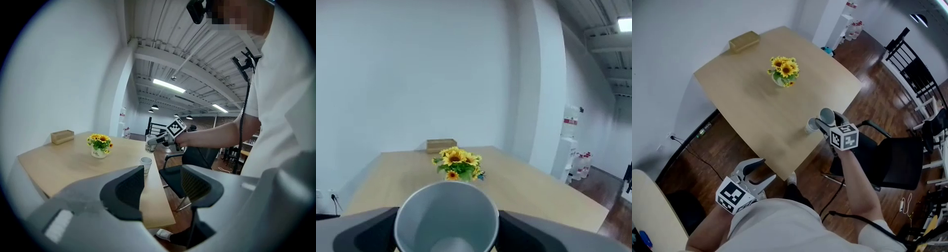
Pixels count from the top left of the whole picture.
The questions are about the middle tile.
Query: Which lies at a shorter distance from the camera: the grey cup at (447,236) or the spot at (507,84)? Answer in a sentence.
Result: Of the grey cup at (447,236) and the spot at (507,84), the camera is closer to the grey cup at (447,236).
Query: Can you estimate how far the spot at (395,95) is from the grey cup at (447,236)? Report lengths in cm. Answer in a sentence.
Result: distance from the grey cup at (447,236) to the spot at (395,95) is roughly 96.4 cm
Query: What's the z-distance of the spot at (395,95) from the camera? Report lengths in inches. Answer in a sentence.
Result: From where the picture was taken, the spot at (395,95) is about 31.4 in away.
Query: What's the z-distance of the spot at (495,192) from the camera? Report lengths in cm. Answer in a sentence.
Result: The spot at (495,192) has a depth from the camera of 46.9 cm.
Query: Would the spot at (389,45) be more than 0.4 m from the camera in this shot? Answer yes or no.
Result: Yes
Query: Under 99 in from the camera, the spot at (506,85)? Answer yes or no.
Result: Yes
